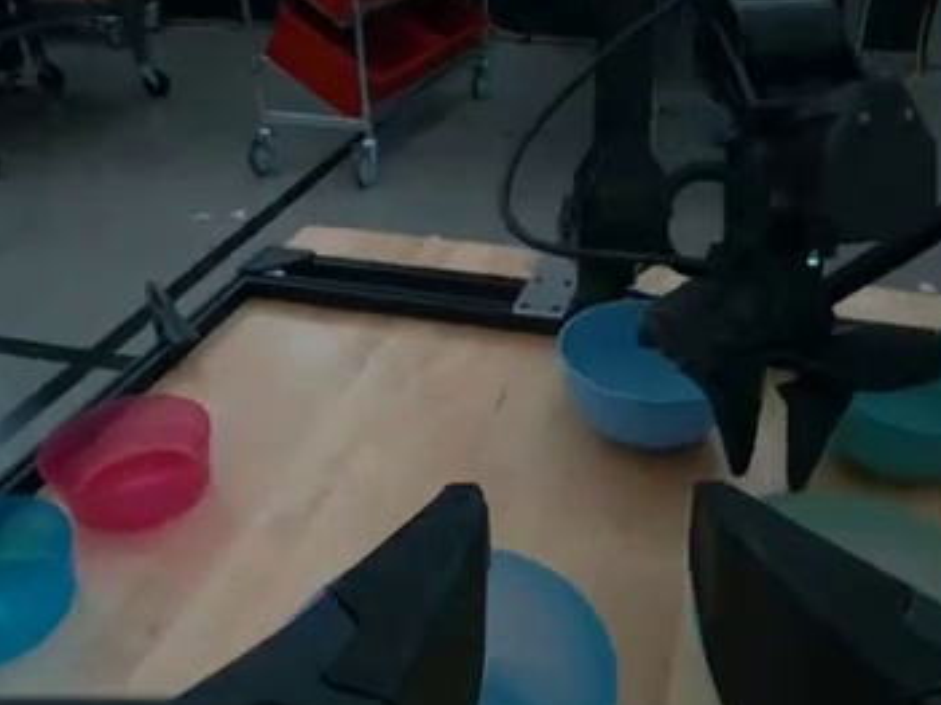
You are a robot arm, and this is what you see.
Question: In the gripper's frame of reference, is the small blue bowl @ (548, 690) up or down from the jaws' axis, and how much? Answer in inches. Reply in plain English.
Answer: It's 10.6 inches down.

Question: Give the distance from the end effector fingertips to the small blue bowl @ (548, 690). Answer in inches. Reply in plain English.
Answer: It measures 15.7 inches.

